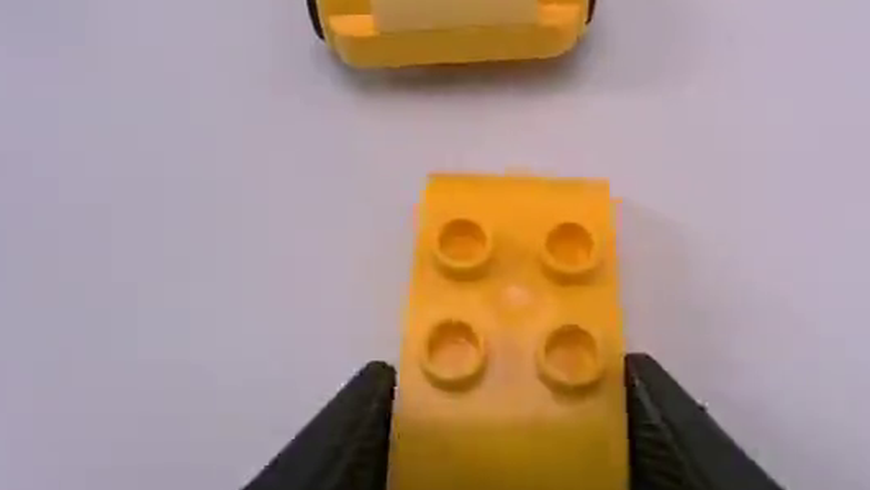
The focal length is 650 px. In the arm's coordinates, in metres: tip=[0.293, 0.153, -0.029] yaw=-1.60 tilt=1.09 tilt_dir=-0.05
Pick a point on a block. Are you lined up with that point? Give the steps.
Block: at (513, 289)
Going straight down, the gripper lands at: (511, 393)
Error right in the picture: about 0.000 m
Error up in the picture: about 0.010 m
Picture right, in the arm's axes = (cos(yaw), sin(yaw)) = (cos(-1.60), sin(-1.60)) = (-0.029, -1.000)
Picture up, in the arm's axes = (-sin(yaw), cos(yaw)) = (1.000, -0.029)
Move = error right * picture right + error up * picture up = 0.000 * (-0.029, -1.000) + 0.010 * (1.000, -0.029) = (0.010, 0.000) m
New position = tip + move = (0.293, 0.153) + (0.010, 0.000) = (0.303, 0.153) m
Length of the move = sqrt(0.010^2 + 0.000^2) = 0.010 m
Lined up (within 0.02 m)? 0.010 < 0.02, so yes
